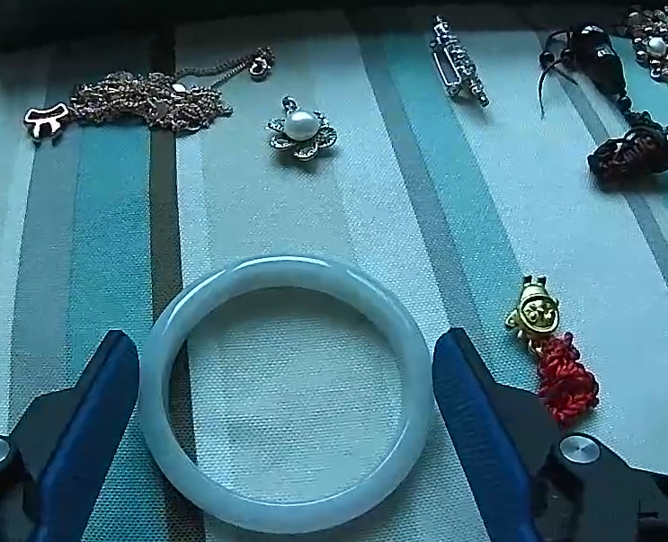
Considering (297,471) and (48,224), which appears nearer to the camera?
(297,471)

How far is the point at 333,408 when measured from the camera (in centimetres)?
13.1

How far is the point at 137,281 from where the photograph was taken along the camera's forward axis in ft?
0.47

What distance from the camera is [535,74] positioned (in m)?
0.19

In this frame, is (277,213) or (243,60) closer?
(277,213)

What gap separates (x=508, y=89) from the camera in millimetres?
187

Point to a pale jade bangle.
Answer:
(287, 507)

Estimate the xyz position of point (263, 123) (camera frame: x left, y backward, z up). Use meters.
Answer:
(0.022, -0.172, 0.047)

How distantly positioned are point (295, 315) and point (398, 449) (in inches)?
1.71

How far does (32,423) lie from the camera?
0.08 meters

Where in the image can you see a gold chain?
(141,97)

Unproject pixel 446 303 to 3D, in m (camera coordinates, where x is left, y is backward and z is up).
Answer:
(-0.030, -0.146, -0.009)

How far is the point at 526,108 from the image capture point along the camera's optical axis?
183 millimetres

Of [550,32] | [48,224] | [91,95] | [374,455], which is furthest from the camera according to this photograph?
[550,32]

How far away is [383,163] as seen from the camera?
167 mm

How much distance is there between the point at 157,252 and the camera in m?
0.15

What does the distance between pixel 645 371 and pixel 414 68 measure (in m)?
0.13

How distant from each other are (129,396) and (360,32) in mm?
155

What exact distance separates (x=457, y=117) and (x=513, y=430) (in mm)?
121
